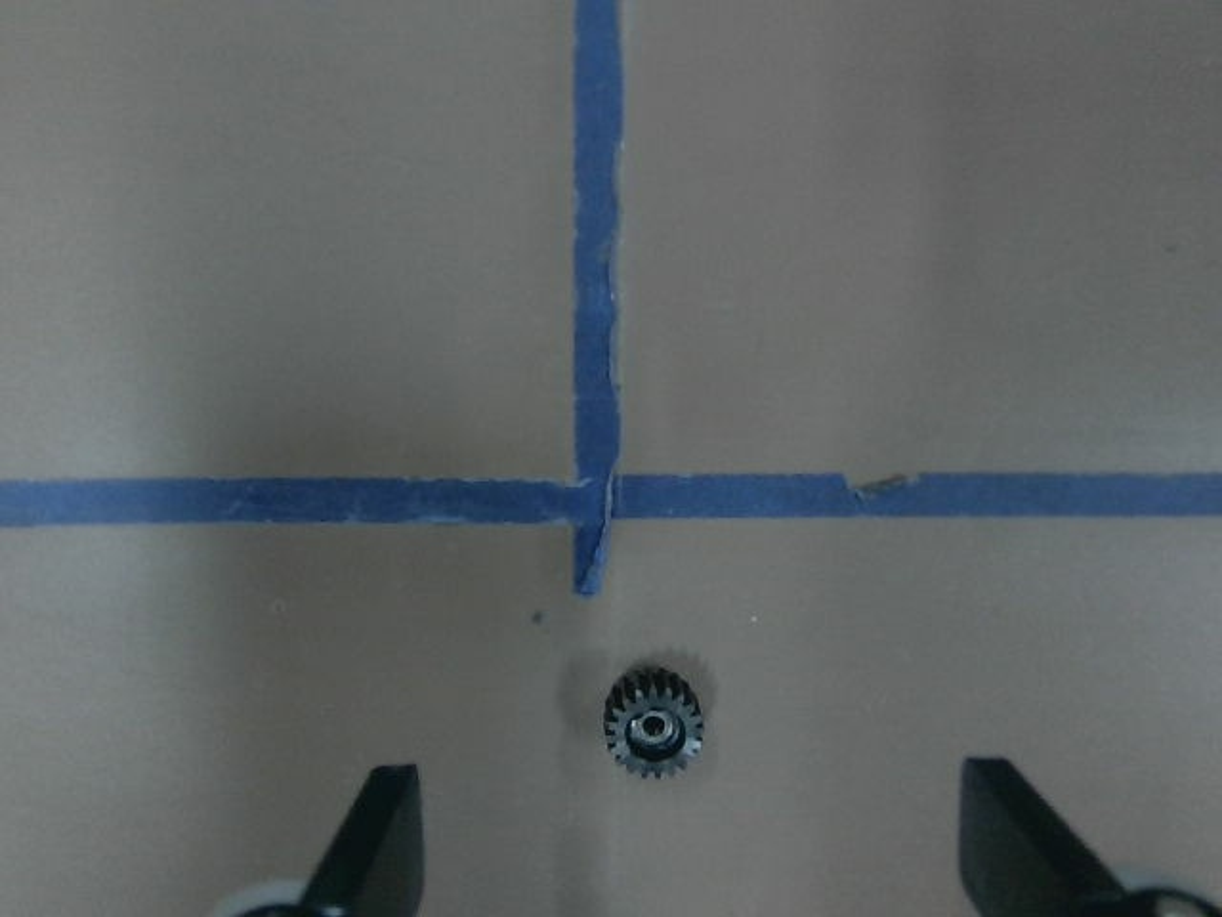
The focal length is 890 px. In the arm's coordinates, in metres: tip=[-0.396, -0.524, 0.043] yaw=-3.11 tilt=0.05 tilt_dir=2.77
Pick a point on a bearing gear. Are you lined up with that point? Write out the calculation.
Bearing gear: pixel (653, 719)
Where the gripper would land: (666, 701)
Gap right in the picture ≈ -0.002 m
Gap up in the picture ≈ -0.006 m
Picture right, in the arm's axes = (cos(yaw), sin(yaw)) = (cos(-3.11), sin(-3.11)) = (-1.000, -0.032)
Picture up, in the arm's axes = (-sin(yaw), cos(yaw)) = (0.032, -1.000)
Move = gap right · picture right + gap up · picture up = -0.002 · (-1.000, -0.032) + (-0.006) · (0.032, -1.000) = (0.002, 0.006) m
Target = tip + move = (-0.396, -0.524) + (0.002, 0.006) = (-0.394, -0.518) m
Distance to move = √(0.002² + 0.006²) = 0.006 m
Lined up (within 0.02 m)? 0.006 < 0.02, so yes
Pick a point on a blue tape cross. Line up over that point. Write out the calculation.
Blue tape cross: pixel (596, 501)
Where the gripper would land: (666, 701)
Gap right in the picture ≈ -0.015 m
Gap up in the picture ≈ 0.043 m
Picture right, in the arm's axes = (cos(yaw), sin(yaw)) = (cos(-3.11), sin(-3.11)) = (-1.000, -0.032)
Picture up, in the arm's axes = (-sin(yaw), cos(yaw)) = (0.032, -1.000)
Move = gap right · picture right + gap up · picture up = -0.015 · (-1.000, -0.032) + 0.043 · (0.032, -1.000) = (0.016, -0.043) m
Target = tip + move = (-0.396, -0.524) + (0.016, -0.043) = (-0.380, -0.567) m
Distance to move = √(0.016² + (-0.043)²) = 0.046 m
Already lined up (within 0.02 m)? 0.046 ≥ 0.02, so no
